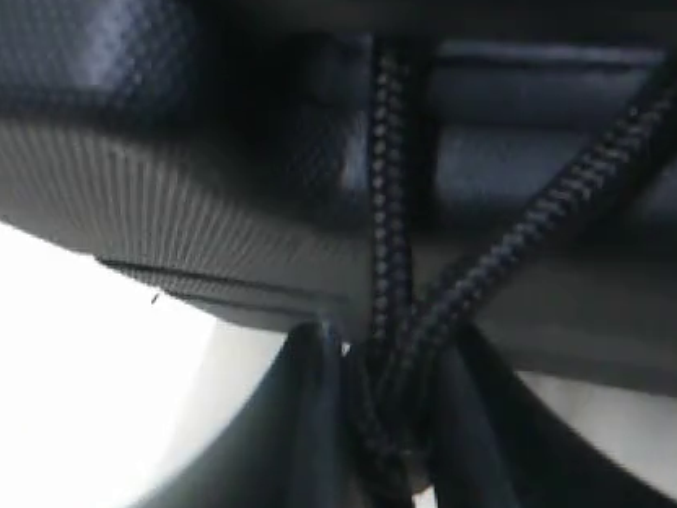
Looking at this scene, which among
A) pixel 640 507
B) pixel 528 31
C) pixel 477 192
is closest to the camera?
pixel 640 507

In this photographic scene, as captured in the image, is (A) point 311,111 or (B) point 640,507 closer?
(B) point 640,507

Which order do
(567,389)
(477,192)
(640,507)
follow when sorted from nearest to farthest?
1. (640,507)
2. (477,192)
3. (567,389)

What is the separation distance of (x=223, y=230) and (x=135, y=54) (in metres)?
0.052

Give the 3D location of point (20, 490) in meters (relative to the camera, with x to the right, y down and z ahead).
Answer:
(-0.124, 0.092, 0.330)

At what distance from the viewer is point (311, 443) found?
83mm

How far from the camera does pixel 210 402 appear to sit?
1.040ft

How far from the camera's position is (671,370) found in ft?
0.695

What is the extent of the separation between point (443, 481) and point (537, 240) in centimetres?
3.4

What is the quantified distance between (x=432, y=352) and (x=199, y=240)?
6.8 cm

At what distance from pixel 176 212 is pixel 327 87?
0.035 metres

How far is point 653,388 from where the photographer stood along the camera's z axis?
0.831 ft

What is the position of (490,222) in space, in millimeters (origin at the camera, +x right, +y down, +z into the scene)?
(22, -5, 115)

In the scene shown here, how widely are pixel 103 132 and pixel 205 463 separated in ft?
0.149

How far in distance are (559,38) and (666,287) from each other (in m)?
0.052

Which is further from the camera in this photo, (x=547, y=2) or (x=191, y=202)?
(x=191, y=202)

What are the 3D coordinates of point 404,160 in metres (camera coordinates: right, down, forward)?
(0.009, -0.013, 0.113)

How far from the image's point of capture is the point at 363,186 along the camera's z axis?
127 millimetres

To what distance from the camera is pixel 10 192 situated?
0.143 meters

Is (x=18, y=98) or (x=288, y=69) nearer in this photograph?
(x=18, y=98)

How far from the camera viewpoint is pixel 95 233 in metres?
0.169

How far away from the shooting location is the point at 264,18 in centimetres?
10.2

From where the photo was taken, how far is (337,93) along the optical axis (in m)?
0.127
